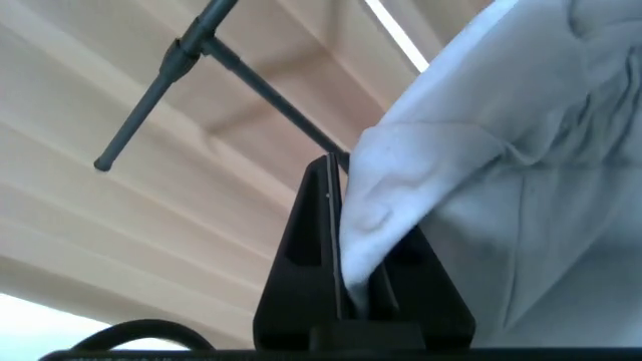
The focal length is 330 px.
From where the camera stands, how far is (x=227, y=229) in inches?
35.08

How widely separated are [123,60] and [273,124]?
290mm

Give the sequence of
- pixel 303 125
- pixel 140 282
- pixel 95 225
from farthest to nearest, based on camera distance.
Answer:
pixel 140 282
pixel 95 225
pixel 303 125

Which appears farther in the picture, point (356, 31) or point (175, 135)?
point (175, 135)

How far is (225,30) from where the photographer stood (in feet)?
1.777

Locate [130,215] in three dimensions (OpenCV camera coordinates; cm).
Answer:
(-47.9, 9.1, 84.1)

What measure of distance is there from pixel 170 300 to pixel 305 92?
2.902 feet

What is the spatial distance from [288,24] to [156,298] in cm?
96.6

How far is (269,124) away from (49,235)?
0.656 m

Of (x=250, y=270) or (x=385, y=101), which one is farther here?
(x=250, y=270)

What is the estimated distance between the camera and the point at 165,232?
89.5 cm

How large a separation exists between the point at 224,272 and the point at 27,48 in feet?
2.439

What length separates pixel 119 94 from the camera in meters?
0.607

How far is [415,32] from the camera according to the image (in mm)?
540

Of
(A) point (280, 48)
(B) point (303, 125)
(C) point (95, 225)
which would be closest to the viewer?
(B) point (303, 125)

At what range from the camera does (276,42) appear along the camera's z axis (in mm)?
578

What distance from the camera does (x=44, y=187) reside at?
2.460ft

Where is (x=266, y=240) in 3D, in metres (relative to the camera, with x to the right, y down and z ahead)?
(-0.145, 0.172, 0.940)

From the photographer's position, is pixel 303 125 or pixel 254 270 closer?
pixel 303 125

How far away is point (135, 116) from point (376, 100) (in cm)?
45.3

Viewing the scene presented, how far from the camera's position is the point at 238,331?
1.340 meters

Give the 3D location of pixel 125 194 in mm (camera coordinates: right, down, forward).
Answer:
(-461, 34, 788)

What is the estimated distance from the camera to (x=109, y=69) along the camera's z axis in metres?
0.568
